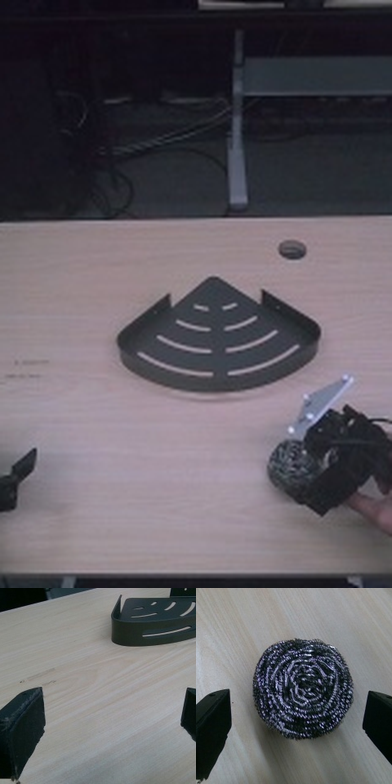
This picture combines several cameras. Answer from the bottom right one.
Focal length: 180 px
Is the point at (230, 628) nearer the camera than the steel wool scourer @ (303, 688), or is it the reverse?
steel wool scourer @ (303, 688)
Determine whether the point at (211, 773) is positioned at a distance of less than 20 cm from the camera. Answer yes or no.
yes
I need the actual distance from the point at (227, 658) to the steel wool scourer @ (303, 688), not the on-screen one. [centimeters] Number only.
6.8
Where along the depth axis is the point at (358, 656), counting from the camera, in centimeters? Number only.
14.0
the point at (297, 723) further than 20 cm from cam
Answer yes or no.
no
Give me the range from the camera to the point at (226, 646). [centimeters] Number only.
13.4
From this vantage point, how far off is the point at (354, 698), in centimeters? Number only.
13.6
